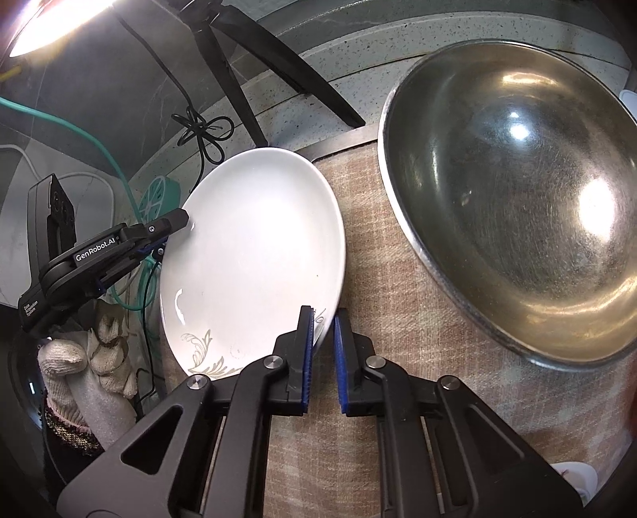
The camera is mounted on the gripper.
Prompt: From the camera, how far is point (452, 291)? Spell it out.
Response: Two inches.

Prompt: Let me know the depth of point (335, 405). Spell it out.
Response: Five inches.

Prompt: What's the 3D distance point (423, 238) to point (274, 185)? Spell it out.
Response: Five inches.

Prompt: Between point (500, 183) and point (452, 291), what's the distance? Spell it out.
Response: Three inches.

